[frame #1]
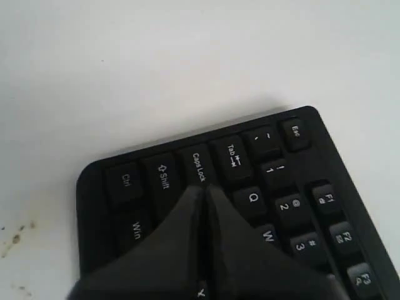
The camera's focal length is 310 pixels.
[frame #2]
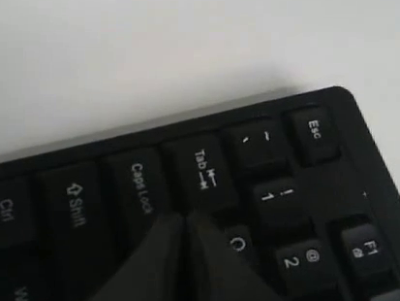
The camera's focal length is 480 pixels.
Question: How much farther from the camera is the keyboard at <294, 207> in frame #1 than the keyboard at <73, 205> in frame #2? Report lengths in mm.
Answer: 21mm.

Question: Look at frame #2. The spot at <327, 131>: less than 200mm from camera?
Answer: Yep.

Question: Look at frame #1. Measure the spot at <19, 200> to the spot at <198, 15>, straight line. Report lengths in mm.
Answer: Roughly 163mm.

